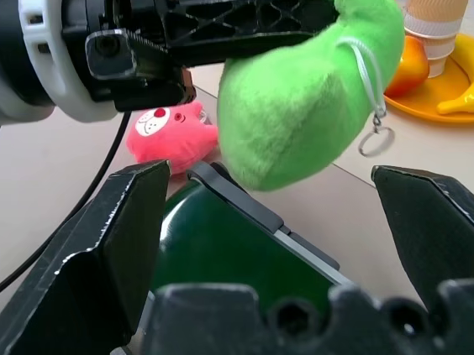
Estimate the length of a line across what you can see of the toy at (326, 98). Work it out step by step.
Actual size ≈ 4.2 cm
Opposite edges: (272, 50), (361, 129)
Apparent size = √((361 − 272)² + (129 − 50)²) = 119 px
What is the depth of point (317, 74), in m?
0.10
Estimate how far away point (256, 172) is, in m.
0.11
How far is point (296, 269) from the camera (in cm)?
21.6
